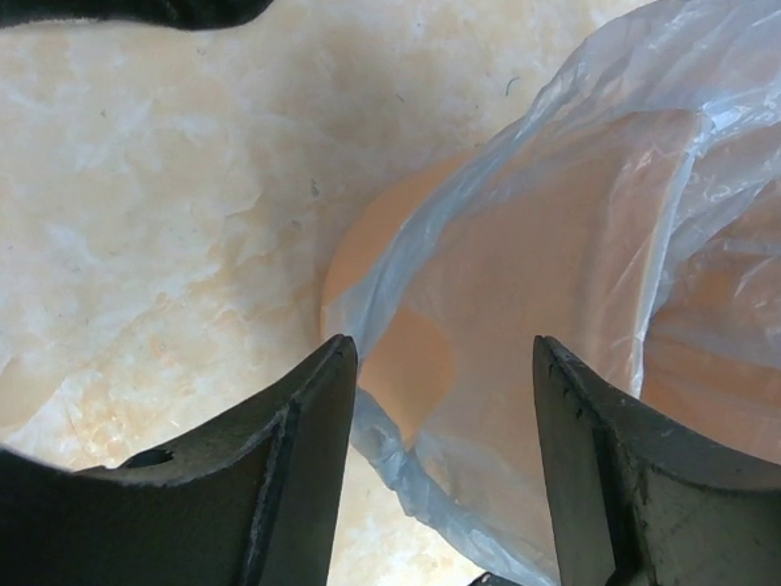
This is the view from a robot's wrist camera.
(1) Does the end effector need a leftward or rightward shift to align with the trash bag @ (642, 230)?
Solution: Looks like right.
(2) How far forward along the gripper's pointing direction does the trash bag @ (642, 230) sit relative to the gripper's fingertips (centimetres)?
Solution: 3 centimetres more.
